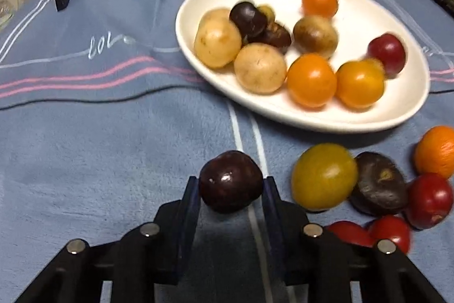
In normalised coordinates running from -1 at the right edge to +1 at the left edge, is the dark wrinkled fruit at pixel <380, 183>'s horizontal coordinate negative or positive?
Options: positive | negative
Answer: negative
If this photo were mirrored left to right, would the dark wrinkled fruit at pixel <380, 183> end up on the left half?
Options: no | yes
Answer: yes
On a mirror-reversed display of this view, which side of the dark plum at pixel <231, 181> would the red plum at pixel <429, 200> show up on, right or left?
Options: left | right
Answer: left
